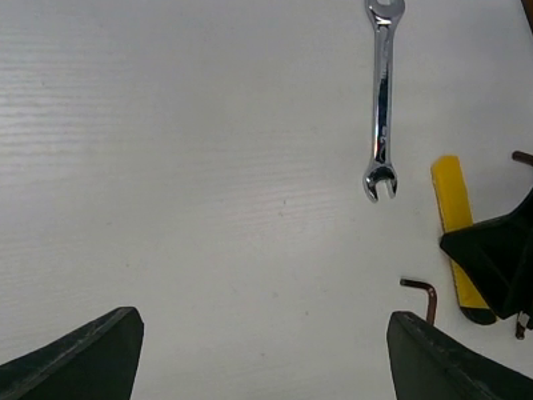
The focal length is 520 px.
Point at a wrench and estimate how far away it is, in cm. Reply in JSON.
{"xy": [381, 91], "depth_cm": 35.8}
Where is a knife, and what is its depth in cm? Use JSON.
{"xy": [449, 218], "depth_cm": 37.3}
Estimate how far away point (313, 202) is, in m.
0.343
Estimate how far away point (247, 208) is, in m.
0.327
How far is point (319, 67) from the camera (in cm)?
34.2
